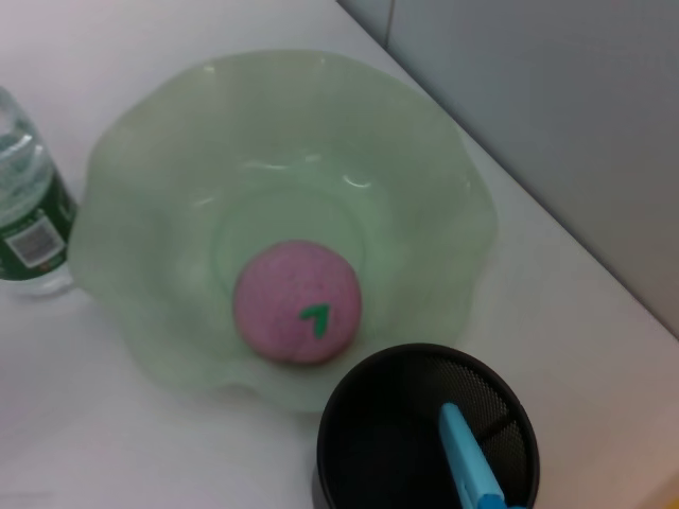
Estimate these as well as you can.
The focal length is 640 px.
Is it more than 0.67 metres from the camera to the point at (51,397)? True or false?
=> False.
